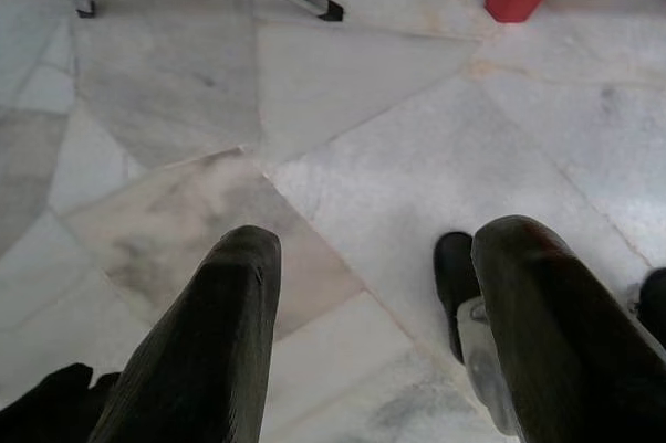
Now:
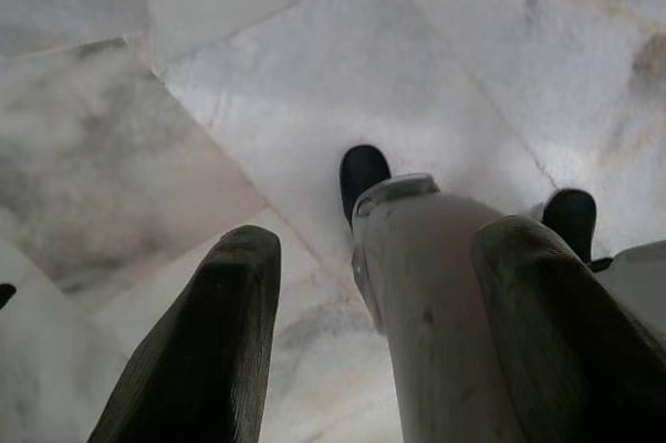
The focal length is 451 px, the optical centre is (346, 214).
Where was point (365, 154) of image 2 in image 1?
[457, 239]
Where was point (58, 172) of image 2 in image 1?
[184, 262]
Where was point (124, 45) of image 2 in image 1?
[241, 154]
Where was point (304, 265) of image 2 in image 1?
[399, 346]
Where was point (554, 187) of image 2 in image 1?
[649, 266]
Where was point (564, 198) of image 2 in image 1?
[661, 277]
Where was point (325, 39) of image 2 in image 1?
[414, 138]
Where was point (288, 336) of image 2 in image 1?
[384, 414]
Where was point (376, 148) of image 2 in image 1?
[467, 234]
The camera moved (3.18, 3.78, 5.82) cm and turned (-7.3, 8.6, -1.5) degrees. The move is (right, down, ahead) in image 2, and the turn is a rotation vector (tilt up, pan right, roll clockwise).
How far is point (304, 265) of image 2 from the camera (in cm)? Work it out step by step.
In image 1: (399, 346)
Lens distortion: small
Corrected for the turn = (399, 346) rotated by (7.3, -8.6, 1.5) degrees = (328, 285)
Shift in x = 328 − 304 = 24 px
Pixels from centre = 328 − 346 = -18 px
Depth = (focal length × move right − pixels from centre × move ahead) ÷ shift = (451 × 3.18 − (-18) × 5.82) ÷ 24 = (1434.18 − (-104.76)) ÷ 24 = 1538.94 ÷ 24 = 64.1 cm
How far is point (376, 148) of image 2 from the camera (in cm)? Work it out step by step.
In image 1: (467, 234)
Lens distortion: small
Corrected for the turn = (467, 234) rotated by (7.3, -8.6, 1.5) degrees = (397, 179)
Shift in y = 179 − 148 = 31 px
Pixels from centre = 179 − 214 = -35 px
Depth = (focal length × move down − pixels from centre × move ahead) ÷ shift = (451 × 3.78 − (-35) × 5.82) ÷ 31 = (1704.78 − (-203.7)) ÷ 31 = 1908.48 ÷ 31 = 61.6 cm
